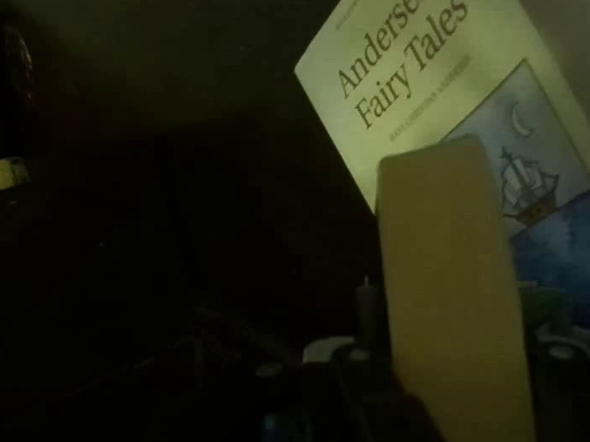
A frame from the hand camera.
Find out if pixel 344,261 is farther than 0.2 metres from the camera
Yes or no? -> yes
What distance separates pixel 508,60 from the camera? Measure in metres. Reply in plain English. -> Pixel 508,60 lies at roughly 0.21 metres from the camera.
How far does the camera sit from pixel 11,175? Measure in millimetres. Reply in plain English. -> Pixel 11,175 is at a depth of 394 millimetres.
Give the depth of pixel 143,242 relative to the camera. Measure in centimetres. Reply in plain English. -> Pixel 143,242 lies at roughly 45 centimetres from the camera.
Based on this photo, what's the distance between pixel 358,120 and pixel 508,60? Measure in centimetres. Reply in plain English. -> Straight-line distance, pixel 358,120 to pixel 508,60: 8 centimetres.
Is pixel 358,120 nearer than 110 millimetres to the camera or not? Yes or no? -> no
